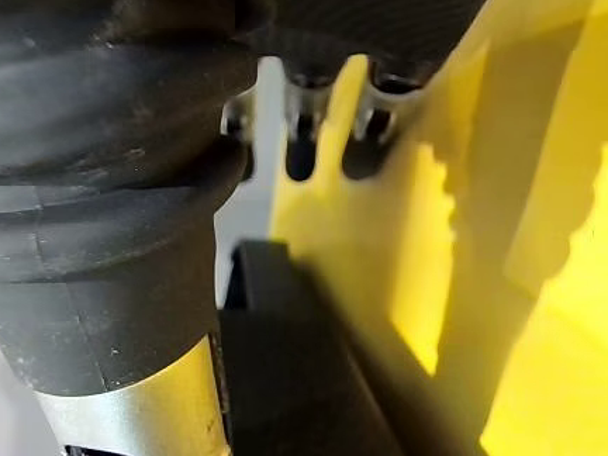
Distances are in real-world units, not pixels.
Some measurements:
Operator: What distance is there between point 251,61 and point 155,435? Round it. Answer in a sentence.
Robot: The real-world distance between point 251,61 and point 155,435 is approximately 7 cm.
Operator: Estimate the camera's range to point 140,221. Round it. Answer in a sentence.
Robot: Point 140,221 lies at roughly 6 cm from the camera.
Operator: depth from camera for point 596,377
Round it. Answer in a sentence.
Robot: The camera is separated from point 596,377 by 11 cm.
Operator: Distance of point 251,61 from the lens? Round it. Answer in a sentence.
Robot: Measured from the camera, point 251,61 is 7 cm away.
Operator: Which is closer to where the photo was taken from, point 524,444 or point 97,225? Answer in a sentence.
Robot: Of point 524,444 and point 97,225, the lower depth value goes to point 97,225.
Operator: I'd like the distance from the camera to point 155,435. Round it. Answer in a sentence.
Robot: From the look of it, point 155,435 is 8 cm from the camera.
